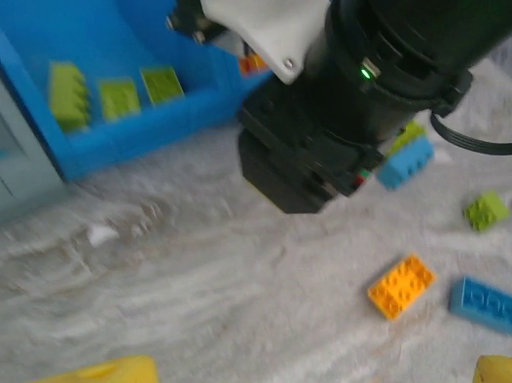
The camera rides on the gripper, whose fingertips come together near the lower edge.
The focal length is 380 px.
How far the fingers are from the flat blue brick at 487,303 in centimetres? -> 29.4 centimetres.
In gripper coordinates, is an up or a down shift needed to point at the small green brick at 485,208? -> Down.
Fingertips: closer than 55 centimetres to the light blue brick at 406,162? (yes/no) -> Yes.
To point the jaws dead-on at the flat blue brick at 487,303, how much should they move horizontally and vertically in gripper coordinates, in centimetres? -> Right 15.5 centimetres, down 13.1 centimetres.
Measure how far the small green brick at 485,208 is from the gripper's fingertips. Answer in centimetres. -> 35.0 centimetres.
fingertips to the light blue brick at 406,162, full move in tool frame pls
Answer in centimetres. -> Right 9.3 centimetres, down 3.0 centimetres, forward 31.1 centimetres.
